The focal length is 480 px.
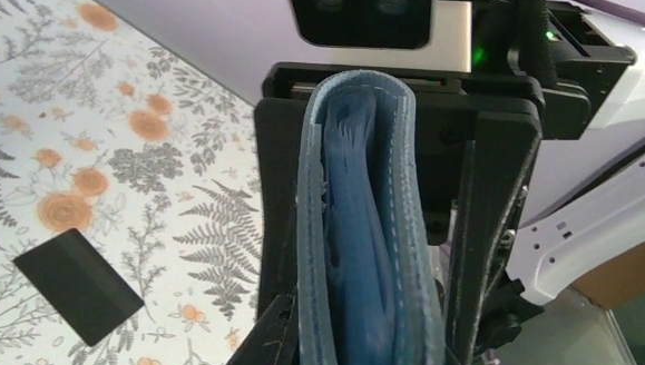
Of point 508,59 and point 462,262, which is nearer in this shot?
point 462,262

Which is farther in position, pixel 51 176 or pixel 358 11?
pixel 51 176

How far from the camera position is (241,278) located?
467 millimetres

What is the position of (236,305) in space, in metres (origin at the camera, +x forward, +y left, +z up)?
(0.446, 0.077, -0.110)

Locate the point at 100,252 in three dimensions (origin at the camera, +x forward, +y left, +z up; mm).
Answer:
(397, 178, -56)

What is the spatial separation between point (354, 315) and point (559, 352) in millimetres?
813

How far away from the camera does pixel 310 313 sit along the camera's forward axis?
70 mm

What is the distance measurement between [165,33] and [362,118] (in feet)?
2.069

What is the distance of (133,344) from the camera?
0.367 m

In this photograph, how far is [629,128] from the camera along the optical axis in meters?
0.718

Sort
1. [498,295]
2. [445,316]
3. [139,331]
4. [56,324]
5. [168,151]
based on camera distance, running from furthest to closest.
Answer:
[168,151], [498,295], [139,331], [56,324], [445,316]

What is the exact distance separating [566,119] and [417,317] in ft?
0.687

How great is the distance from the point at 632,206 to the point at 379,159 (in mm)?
399

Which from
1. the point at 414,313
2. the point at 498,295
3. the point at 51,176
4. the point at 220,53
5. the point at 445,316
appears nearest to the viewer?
the point at 414,313

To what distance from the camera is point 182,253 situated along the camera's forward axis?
44.4 cm

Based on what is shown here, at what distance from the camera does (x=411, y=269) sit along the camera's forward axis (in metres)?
0.074

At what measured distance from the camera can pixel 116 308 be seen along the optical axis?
0.376m

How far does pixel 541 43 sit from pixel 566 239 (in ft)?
0.890

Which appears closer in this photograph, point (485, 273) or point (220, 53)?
point (485, 273)

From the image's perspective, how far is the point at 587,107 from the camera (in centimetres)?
23.6

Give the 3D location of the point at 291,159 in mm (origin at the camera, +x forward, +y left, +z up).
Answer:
(147, 9, 7)

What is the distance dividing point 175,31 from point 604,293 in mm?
899

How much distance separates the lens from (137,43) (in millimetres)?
586
